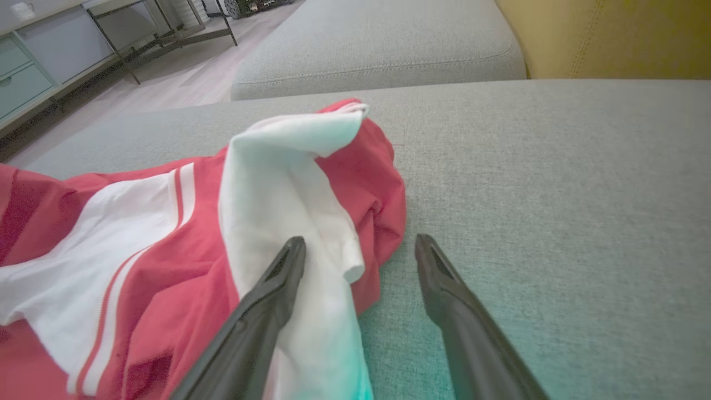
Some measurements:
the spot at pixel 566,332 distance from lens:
11.7 cm.
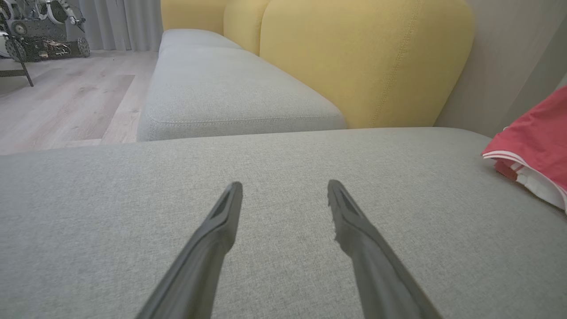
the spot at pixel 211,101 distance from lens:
53.5 cm.
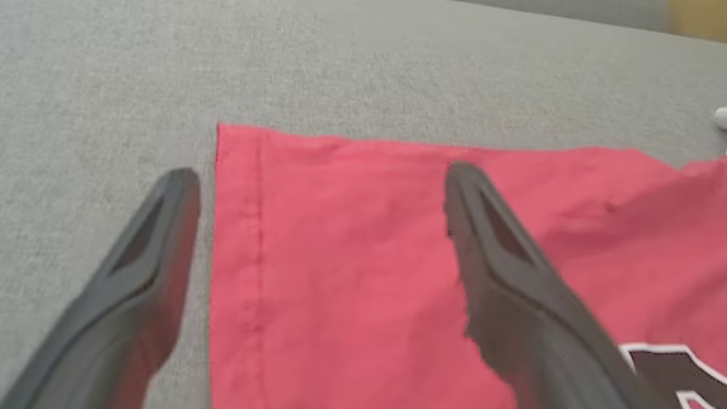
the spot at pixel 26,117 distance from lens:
25.5 cm.
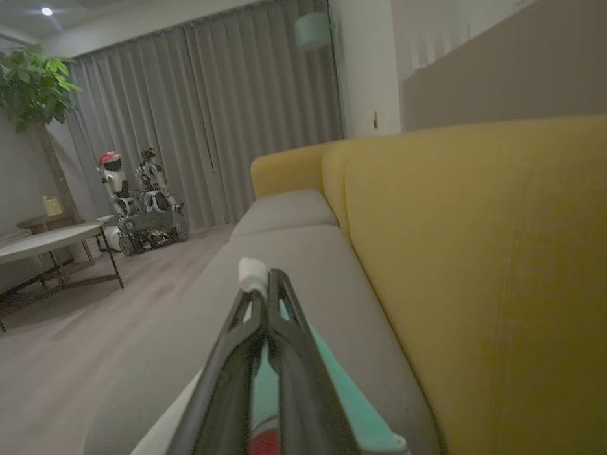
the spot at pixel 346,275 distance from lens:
84.5 cm.
